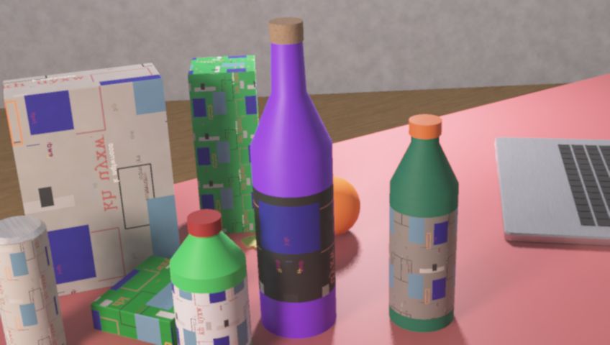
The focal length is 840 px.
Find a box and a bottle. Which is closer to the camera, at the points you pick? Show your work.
Box: pixel (224, 136), depth ≈ 97.2 cm
Bottle: pixel (210, 285), depth ≈ 72.7 cm
Compare the depths: 72.7 < 97.2
Closer to the camera: bottle
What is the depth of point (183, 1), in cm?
394.0
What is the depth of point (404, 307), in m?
0.81
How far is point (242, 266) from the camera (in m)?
0.74
